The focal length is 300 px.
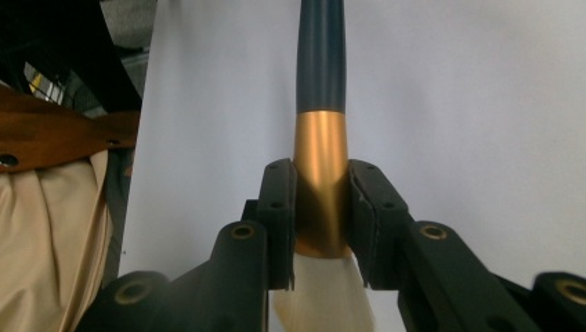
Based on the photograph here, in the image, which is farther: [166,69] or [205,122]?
[166,69]

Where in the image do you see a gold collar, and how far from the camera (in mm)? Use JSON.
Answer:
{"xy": [319, 159], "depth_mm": 83}

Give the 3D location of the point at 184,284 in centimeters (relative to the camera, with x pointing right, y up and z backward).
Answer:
(-2.2, -2.4, -6.0)

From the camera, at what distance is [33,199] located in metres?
0.272

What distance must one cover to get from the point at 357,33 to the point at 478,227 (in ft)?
0.559

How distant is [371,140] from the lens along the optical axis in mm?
197

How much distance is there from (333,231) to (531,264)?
0.436ft

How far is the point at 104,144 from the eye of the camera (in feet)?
1.139

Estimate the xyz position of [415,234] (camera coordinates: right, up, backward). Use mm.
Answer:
(26, -15, -63)

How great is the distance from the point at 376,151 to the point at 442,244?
0.451 ft

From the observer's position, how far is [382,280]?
0.230ft

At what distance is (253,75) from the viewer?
0.239 meters

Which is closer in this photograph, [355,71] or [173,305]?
[173,305]

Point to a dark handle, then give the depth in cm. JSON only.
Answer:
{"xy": [321, 56], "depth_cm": 8.5}

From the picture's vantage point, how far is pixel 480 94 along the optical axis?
7.90 inches

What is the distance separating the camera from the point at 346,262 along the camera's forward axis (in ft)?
0.274

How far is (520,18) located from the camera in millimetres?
226

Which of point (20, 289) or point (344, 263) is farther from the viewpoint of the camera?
point (20, 289)
